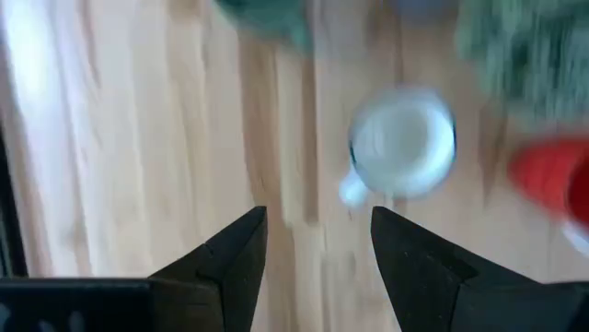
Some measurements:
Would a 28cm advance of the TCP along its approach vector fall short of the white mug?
no
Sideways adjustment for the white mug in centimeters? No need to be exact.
right: 8cm
